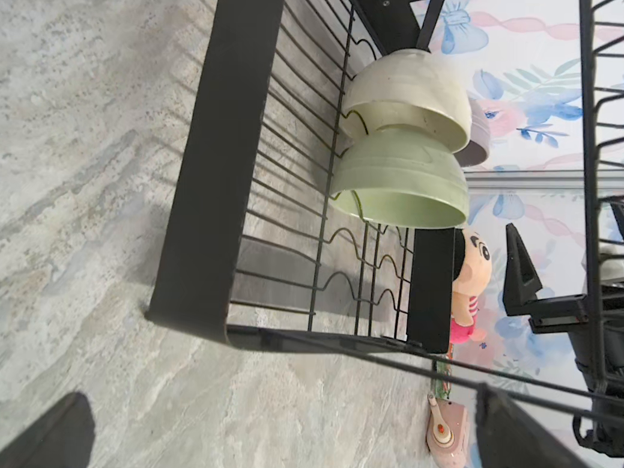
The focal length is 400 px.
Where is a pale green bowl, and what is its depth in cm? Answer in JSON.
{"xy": [397, 182], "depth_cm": 28.7}
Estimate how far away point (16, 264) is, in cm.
16.1
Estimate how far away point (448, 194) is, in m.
0.289
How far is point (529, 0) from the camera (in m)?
0.477
